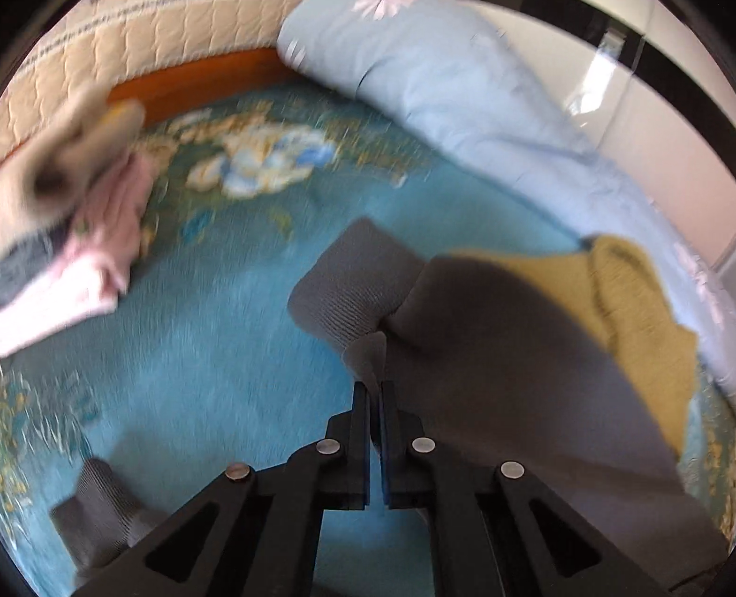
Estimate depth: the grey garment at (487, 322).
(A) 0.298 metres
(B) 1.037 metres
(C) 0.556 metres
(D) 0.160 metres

D

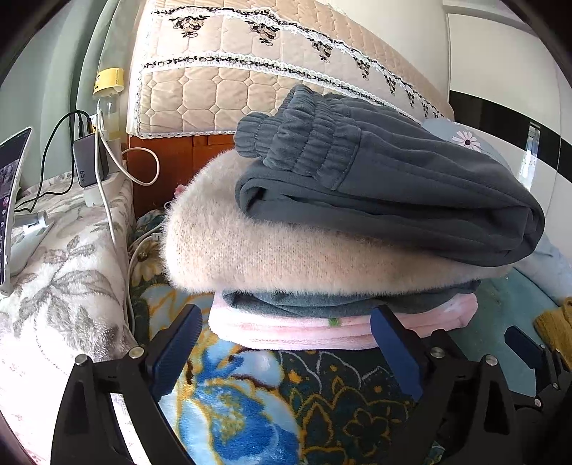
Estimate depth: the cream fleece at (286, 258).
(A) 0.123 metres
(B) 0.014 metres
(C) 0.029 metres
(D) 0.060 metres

A

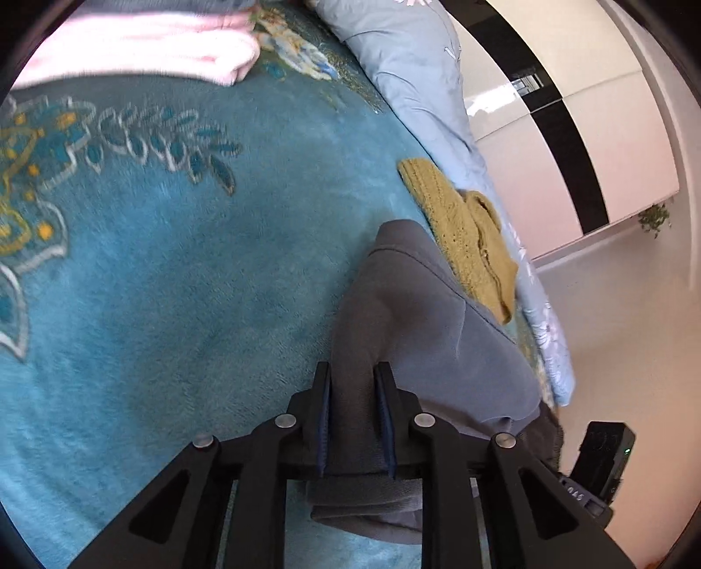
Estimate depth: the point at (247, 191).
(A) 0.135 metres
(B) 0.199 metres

A

